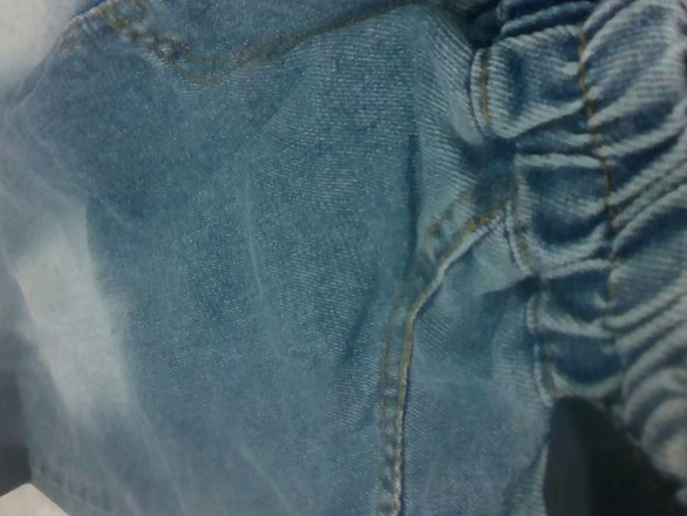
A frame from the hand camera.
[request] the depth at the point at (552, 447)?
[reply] roughly 12.4 centimetres
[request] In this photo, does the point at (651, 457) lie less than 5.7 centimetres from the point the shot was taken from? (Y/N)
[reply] N
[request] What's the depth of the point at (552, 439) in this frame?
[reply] roughly 12.4 centimetres
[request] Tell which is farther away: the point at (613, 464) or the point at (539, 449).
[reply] the point at (539, 449)
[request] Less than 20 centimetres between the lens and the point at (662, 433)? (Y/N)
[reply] Y
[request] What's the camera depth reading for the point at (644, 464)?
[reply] roughly 10.2 centimetres
